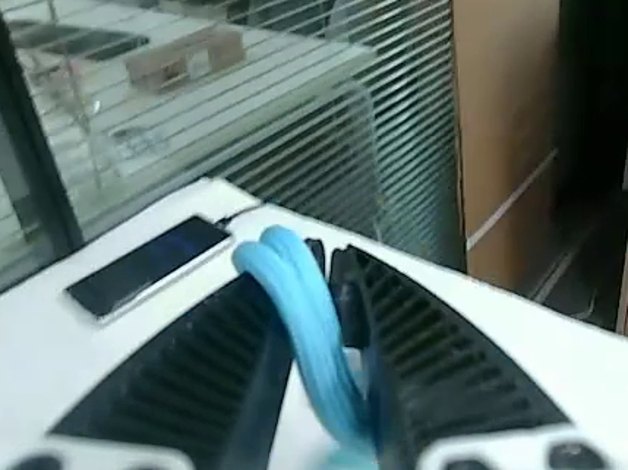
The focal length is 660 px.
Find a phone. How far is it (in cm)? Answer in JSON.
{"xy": [152, 265], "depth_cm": 64.8}
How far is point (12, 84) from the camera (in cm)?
65.3
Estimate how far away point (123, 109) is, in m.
0.761
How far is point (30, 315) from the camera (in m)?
0.616
